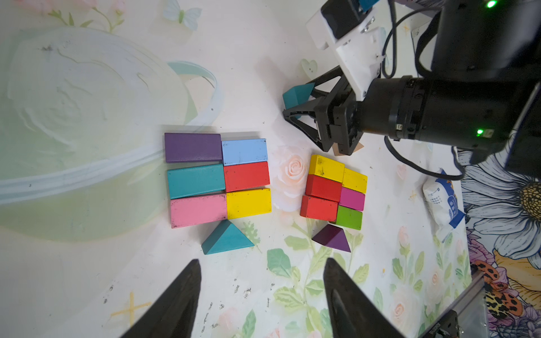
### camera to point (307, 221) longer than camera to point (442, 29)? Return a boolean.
true

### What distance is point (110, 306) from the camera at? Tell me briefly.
In camera coordinates, point (110, 306) has a depth of 18.4 centimetres.

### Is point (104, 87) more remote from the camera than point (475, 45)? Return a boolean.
true

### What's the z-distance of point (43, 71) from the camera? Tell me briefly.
The depth of point (43, 71) is 17.2 centimetres.

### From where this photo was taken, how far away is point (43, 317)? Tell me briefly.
From the lens, point (43, 317) is about 16.4 centimetres away.

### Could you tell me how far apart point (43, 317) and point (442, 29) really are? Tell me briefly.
A string stretched from point (43, 317) to point (442, 29) would measure 40.6 centimetres.

